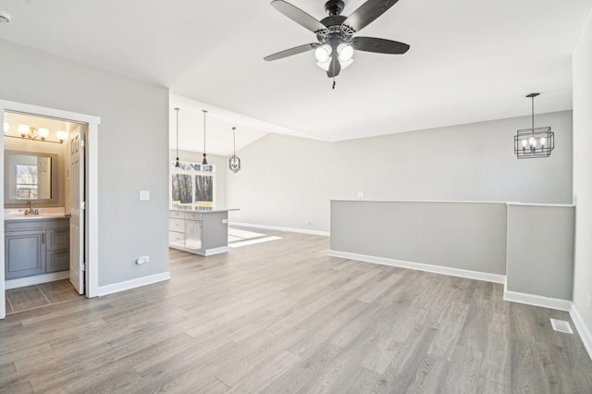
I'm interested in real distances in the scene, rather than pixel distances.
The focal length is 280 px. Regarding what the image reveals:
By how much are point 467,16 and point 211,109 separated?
431 cm

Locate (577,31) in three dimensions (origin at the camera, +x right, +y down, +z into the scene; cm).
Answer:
(275, -161, 271)

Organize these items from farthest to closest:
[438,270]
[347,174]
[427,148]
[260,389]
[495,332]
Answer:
[347,174], [427,148], [438,270], [495,332], [260,389]

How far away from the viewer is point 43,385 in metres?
1.81

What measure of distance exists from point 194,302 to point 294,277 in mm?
1478

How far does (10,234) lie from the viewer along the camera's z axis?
3672mm

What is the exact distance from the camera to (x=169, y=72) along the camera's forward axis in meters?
3.51

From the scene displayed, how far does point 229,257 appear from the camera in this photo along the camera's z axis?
17.9 feet

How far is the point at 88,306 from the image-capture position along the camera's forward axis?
121 inches

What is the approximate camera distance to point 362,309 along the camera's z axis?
3029 millimetres

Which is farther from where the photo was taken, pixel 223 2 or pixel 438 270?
pixel 438 270

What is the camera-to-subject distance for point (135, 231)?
3730 millimetres

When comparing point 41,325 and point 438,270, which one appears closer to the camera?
point 41,325

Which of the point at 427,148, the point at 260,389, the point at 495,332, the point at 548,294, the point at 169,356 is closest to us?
the point at 260,389

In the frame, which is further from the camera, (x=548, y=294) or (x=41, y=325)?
(x=548, y=294)

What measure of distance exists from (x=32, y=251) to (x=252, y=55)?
13.0ft

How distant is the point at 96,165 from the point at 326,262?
3.79m

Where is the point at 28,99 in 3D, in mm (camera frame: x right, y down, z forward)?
(-2784, -1015, 2885)

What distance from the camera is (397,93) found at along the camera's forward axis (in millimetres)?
4375

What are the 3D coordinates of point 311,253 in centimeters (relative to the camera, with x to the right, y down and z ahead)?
(32, 118, 577)

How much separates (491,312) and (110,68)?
17.1 feet

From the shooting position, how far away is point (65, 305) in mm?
3100

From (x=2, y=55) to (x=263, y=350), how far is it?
376 cm
